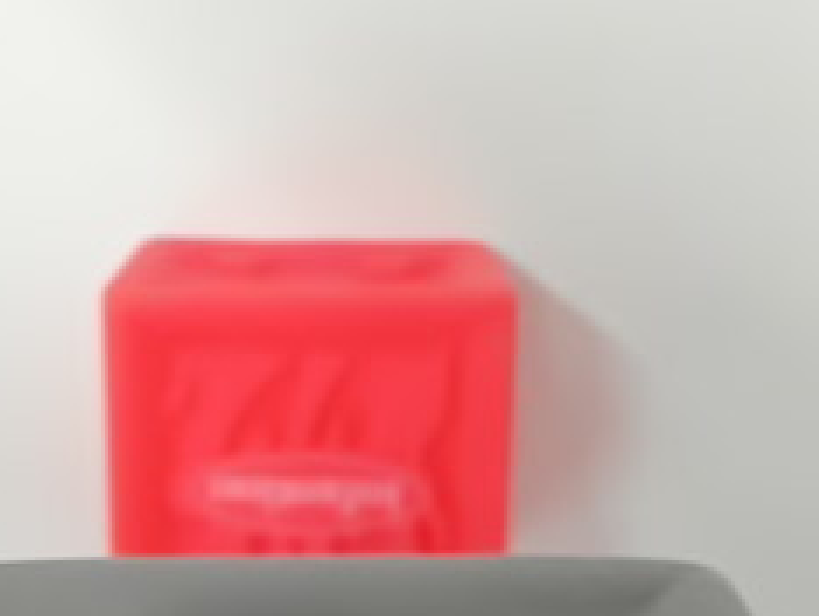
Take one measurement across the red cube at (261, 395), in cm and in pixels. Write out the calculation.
True size ~ 5.3 cm
Opposite edges: (110, 395), (512, 395)
Size in the image = 512 - 110 = 402 px
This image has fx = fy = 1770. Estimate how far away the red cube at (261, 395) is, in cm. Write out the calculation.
Depth = focal length * true size / size in the image = 1770 * 5.3 / 402 = 23.3 cm
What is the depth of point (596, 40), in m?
0.27
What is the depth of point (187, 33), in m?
0.27
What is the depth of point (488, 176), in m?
0.28
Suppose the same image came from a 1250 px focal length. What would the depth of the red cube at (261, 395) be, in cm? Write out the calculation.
Depth = focal length * true size / size in the image = 1250 * 5.3 / 402 = 16.5 cm
